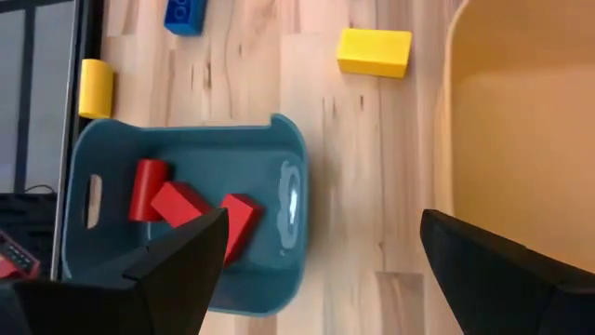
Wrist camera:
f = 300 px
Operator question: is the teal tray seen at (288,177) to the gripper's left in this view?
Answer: yes
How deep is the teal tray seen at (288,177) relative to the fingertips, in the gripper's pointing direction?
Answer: 17.5 centimetres
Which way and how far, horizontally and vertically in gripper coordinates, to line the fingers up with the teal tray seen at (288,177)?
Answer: left 2.2 centimetres, then down 5.1 centimetres
